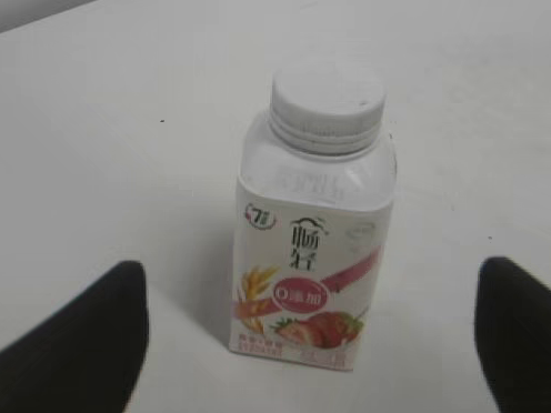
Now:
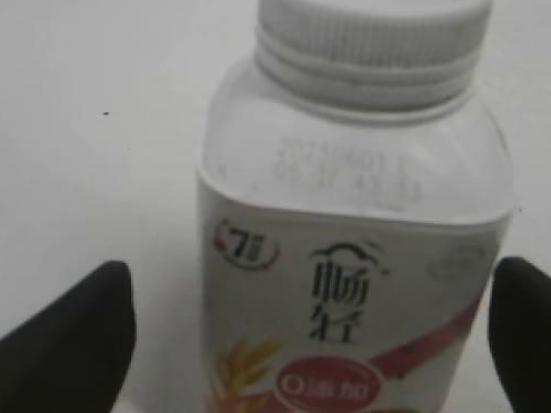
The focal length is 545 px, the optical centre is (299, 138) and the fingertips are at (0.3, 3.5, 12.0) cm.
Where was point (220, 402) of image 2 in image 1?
[243, 304]
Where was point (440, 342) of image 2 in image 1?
[357, 273]
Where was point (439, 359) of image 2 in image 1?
[358, 282]
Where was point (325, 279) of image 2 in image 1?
[297, 235]
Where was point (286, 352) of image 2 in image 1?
[278, 274]
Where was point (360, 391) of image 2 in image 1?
[317, 299]
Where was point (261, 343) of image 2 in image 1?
[266, 269]
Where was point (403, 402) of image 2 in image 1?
[340, 307]
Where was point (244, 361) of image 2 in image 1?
[257, 279]
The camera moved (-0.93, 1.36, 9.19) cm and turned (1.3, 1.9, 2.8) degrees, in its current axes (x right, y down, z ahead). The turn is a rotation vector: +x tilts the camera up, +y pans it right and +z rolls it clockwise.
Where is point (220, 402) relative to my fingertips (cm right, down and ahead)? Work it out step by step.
Same point in image 1: (243, 304)
Lens distortion: small
With the camera's turn undone = (243, 304) rotated by (-1.3, -1.9, -2.8) degrees = (233, 321)
Shift in y = 321 - 402 = -81 px
Pixels from centre = 321 - 138 = 183 px
Depth = (focal length * move down - pixels from centre * move ahead) / shift = (545 * 1.36 - 183 * 9.19) / (-81) = (741.2 - 1681.77) / (-81) = -940.57 / (-81) = 11.6 cm
Right of the camera = (x - centre x) * depth / focal length = (220 - 299) * 11.6 / 545 = -1.7 cm
Down from the camera = (y - centre y) * depth / focal length = (402 - 138) * 11.6 / 545 = 5.6 cm
From the fingertips = (right, down, depth) - fingertips = (-1.7, 5.6, 11.6) - (0.3, 3.5, 12.0) = (-2.0, 2.1, -0.4) cm
Between the fingers? maybe
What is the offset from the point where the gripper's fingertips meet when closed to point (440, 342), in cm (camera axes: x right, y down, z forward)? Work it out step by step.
Same point in image 1: (357, 273)
Lens distortion: small
With the camera's turn undone = (357, 273) rotated by (-1.3, -1.9, -2.8) degrees = (346, 283)
Shift in x = 346 - 440 = -94 px
Pixels from centre = 346 - 299 = 47 px
Depth = (focal length * move right - pixels from centre * move ahead) / shift = (545 * (-0.93) - 47 * 9.19) / (-94) = (-506.85 - 431.93) / (-94) = -938.78 / (-94) = 10.0 cm
Right of the camera = (x - centre x) * depth / focal length = (440 - 299) * 10.0 / 545 = 2.6 cm
Down from the camera = (y - centre y) * depth / focal length = (342 - 138) * 10.0 / 545 = 3.7 cm
From the fingertips = (right, down, depth) - fingertips = (2.6, 3.7, 10.0) - (0.3, 3.5, 12.0) = (2.3, 0.2, -2.0) cm
Between the fingers? maybe
